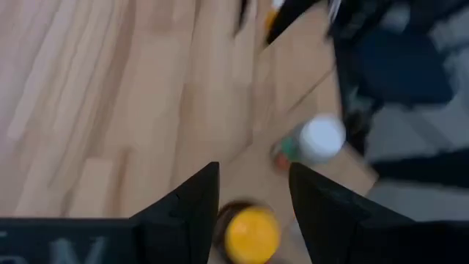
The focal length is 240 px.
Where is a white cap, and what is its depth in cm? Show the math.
Location: (321, 139)
Edge pixels: (310, 121), (333, 155)
Span in pixels = √((333 − 310)² + (155 − 121)²) = 41 px
Physical span ≈ 5.0 cm
Distance from the camera = focal length × physical span ÷ span in pixels = 240 × 5.0 ÷ 41 = 29.3 cm
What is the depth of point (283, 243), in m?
0.349
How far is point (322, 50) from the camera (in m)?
0.567
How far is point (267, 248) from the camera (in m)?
0.210
